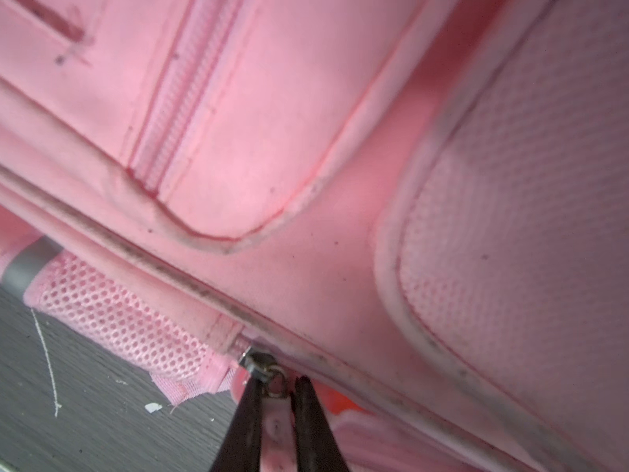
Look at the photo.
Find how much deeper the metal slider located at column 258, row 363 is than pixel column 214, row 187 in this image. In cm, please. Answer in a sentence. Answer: The extra depth of the metal slider located at column 258, row 363 over pixel column 214, row 187 is 2.5 centimetres.
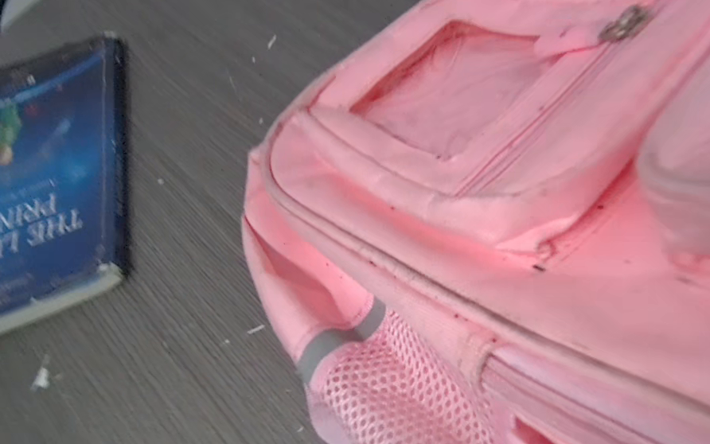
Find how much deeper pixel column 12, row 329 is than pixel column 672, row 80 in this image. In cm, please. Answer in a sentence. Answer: The extra depth of pixel column 12, row 329 over pixel column 672, row 80 is 20.5 centimetres.
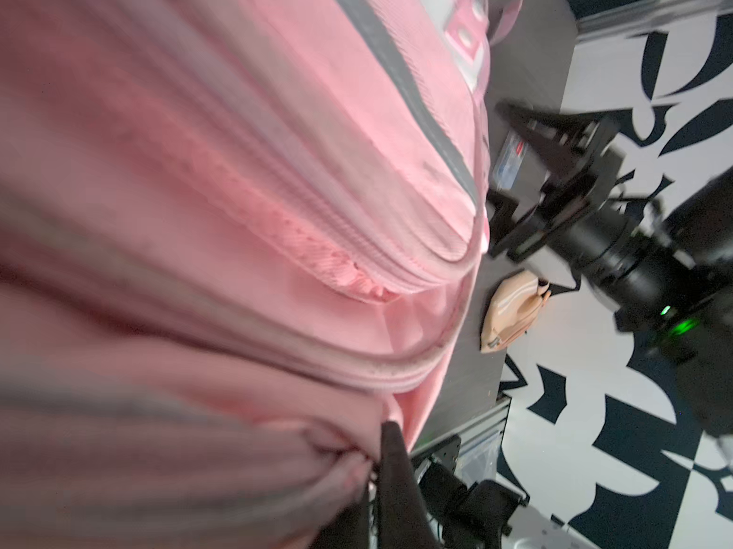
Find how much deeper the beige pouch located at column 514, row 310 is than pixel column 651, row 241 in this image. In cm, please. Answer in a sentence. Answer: The extra depth of the beige pouch located at column 514, row 310 over pixel column 651, row 241 is 35.6 centimetres.
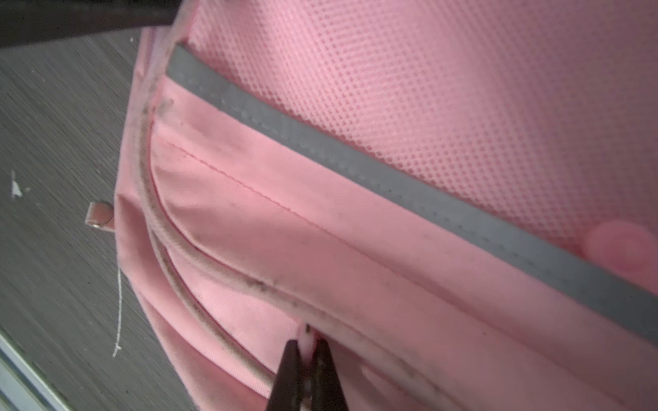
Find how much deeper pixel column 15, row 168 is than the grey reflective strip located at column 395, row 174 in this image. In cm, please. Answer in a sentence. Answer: The extra depth of pixel column 15, row 168 over the grey reflective strip located at column 395, row 174 is 11.1 centimetres.
